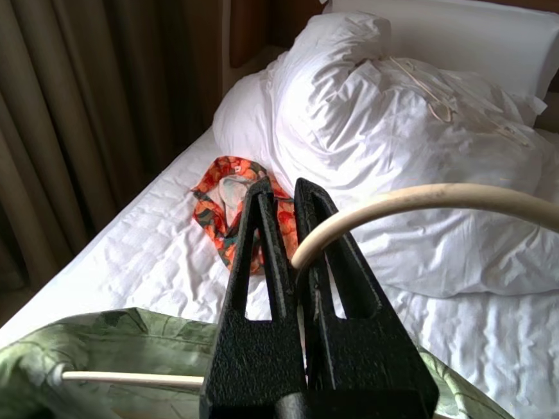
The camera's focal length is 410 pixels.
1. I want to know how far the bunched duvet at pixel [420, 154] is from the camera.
Approximately 89.9cm.
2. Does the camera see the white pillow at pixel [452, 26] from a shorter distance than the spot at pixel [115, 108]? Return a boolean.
true
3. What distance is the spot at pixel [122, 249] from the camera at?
Estimated at 102.2cm.
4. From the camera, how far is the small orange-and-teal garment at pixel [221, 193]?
Roughly 113.7cm.
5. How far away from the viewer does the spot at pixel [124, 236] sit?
Maybe 105.6cm.
